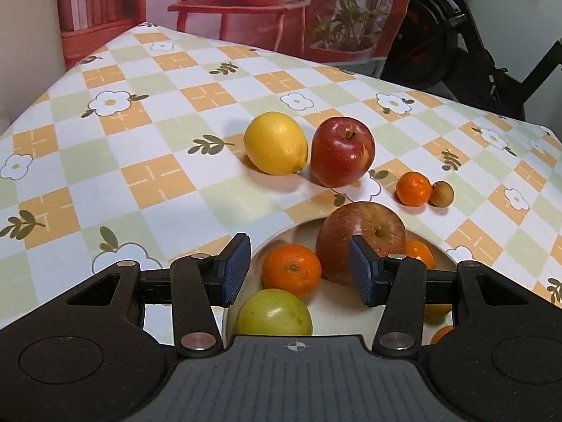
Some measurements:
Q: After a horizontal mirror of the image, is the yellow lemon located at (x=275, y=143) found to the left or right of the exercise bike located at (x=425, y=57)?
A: right
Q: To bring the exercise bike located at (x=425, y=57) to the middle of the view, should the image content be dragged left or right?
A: left
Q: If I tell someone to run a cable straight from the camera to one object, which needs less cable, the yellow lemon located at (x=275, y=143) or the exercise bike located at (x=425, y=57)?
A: the yellow lemon
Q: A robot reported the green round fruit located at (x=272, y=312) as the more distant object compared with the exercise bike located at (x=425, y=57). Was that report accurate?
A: no
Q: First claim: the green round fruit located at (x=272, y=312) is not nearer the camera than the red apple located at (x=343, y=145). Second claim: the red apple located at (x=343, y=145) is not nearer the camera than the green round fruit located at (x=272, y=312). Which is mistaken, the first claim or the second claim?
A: the first claim
